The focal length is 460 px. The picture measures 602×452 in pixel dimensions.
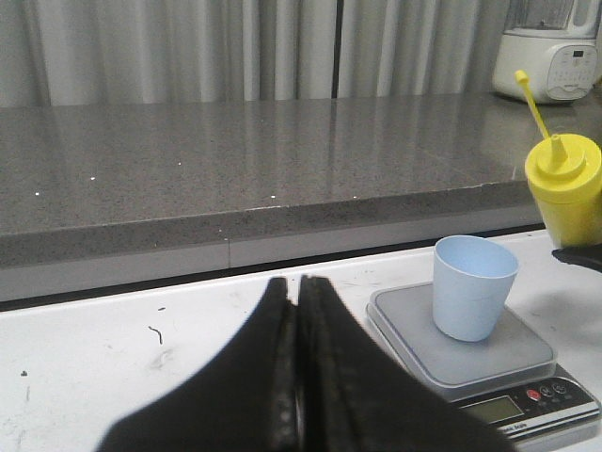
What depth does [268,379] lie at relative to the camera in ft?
0.230

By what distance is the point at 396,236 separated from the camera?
26.72 inches

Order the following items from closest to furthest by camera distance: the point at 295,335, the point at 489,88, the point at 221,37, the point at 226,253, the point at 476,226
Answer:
the point at 295,335
the point at 226,253
the point at 476,226
the point at 221,37
the point at 489,88

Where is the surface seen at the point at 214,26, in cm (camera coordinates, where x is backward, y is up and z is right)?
(-108.1, 41.5, -20.3)

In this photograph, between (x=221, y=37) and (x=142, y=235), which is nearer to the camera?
(x=142, y=235)

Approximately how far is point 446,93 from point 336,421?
1369 millimetres

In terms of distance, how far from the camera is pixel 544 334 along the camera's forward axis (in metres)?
0.523

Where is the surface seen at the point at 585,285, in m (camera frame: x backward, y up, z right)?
(-0.617, -0.107, 0.376)

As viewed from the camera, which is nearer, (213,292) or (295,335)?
(295,335)

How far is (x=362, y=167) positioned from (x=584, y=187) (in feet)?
1.216

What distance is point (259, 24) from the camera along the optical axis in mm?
1119

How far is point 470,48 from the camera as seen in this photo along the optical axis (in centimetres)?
129.4

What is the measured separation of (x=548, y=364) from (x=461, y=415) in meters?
0.445

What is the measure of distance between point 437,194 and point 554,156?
25.7 centimetres

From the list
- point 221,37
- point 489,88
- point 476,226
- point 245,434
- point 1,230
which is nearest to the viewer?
point 245,434

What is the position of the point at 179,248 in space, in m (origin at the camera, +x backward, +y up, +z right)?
(-0.575, -0.054, -0.153)

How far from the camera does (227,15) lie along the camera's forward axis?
3.595 ft

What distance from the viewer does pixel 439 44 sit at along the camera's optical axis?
1291mm

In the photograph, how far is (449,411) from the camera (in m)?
0.063

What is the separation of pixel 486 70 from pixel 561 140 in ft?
3.497

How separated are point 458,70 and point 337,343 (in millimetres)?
1371

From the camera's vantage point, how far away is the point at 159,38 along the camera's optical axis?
3.502 ft

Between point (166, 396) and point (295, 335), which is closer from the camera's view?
point (166, 396)
